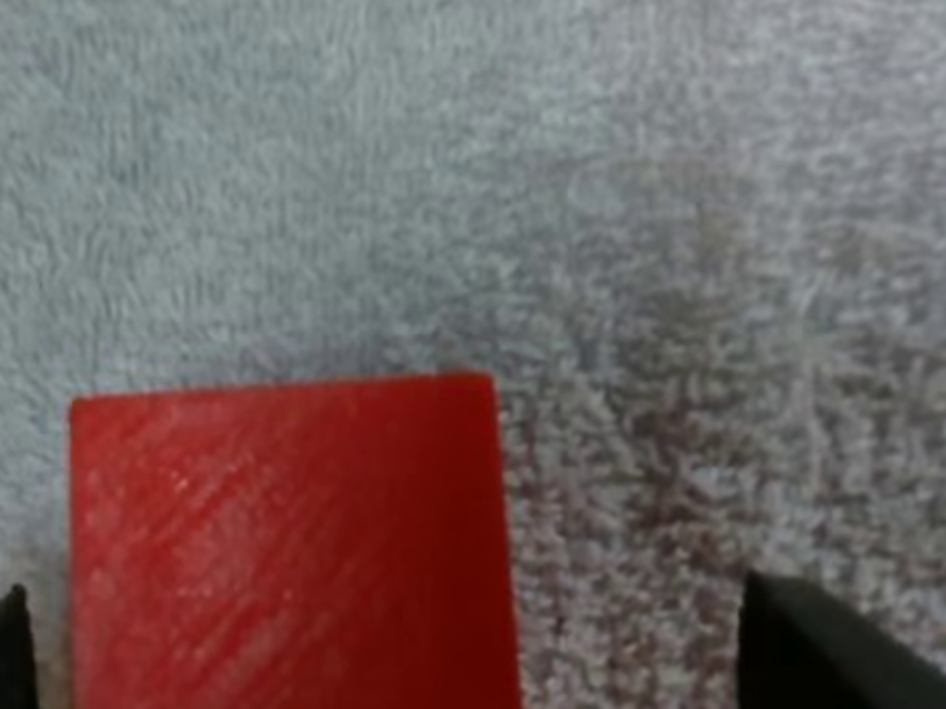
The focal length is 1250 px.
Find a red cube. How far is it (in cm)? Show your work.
Position in the image: (286, 579)
Edge pixels: (70, 596), (512, 585)
Size in the image = sqrt((512 - 70)^2 + (596 - 585)^2) = 442 px
Real size ≈ 3.9 cm
Depth = focal length * real size / size in the image = 1250 * 3.9 / 442 = 11.0 cm
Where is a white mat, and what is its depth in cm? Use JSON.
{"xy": [471, 118], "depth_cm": 15.8}
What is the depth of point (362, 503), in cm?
11.2
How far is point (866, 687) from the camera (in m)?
0.086
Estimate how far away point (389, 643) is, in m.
0.110
